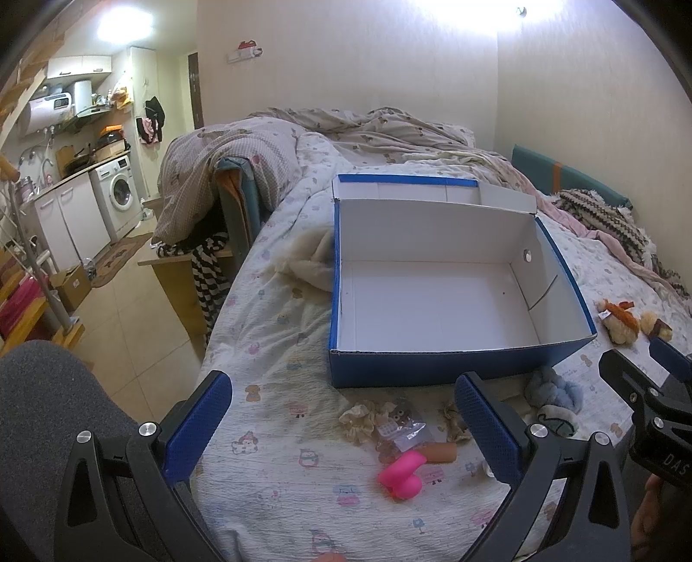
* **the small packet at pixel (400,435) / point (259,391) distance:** 0.18 meters
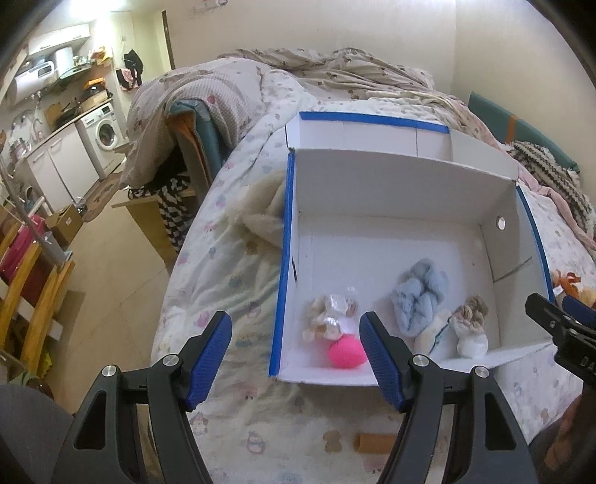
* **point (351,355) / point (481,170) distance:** 0.29 meters
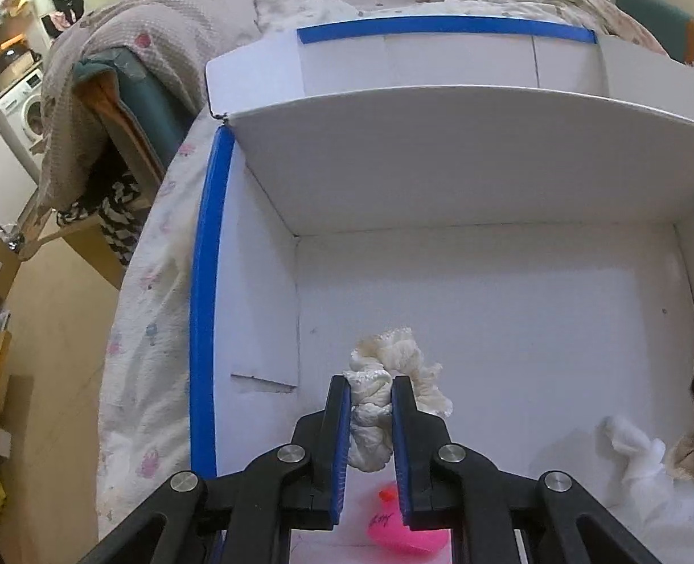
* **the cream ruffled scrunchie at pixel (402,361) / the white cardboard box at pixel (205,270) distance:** 0.08 meters
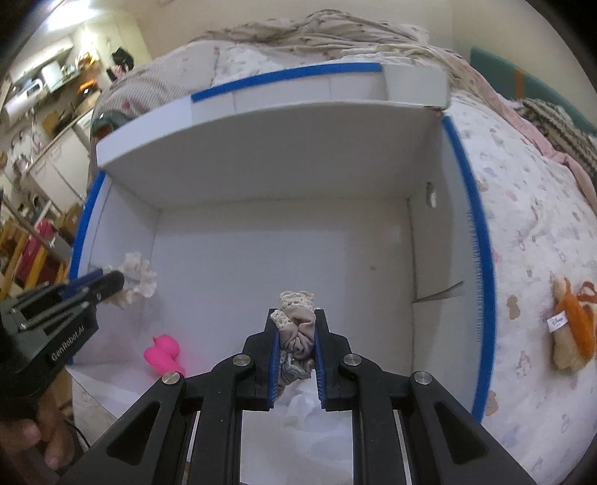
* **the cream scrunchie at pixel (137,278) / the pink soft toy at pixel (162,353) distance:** 0.08 meters
